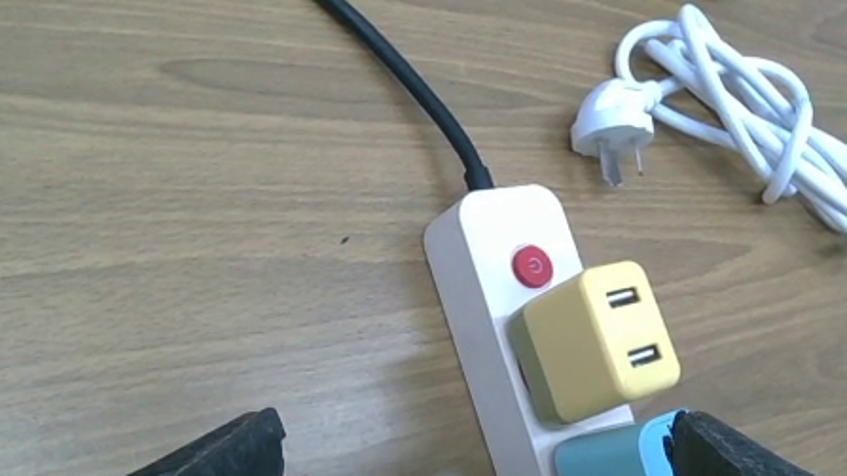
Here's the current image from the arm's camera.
Sliding the blue adapter at (x=616, y=475) straight sideways in the image until it meets the white power strip, which direction would it travel: left or right?
Answer:
left
A horizontal line sweeps up the photo from the bottom edge. Which of the yellow adapter at (x=590, y=342) or the blue adapter at (x=616, y=475) does it touch first?
Answer:
the blue adapter
Should a person facing the camera turn left to look at the plug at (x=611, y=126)?
Answer:
yes
If the gripper drifted off the white power strip and ended up over the plug, which way did it drift, right or left?
Answer:
right
Pushing a blind up over this picture from the bottom, which disappears first: the yellow adapter at (x=590, y=342) or the blue adapter at (x=616, y=475)?
Answer:
the blue adapter
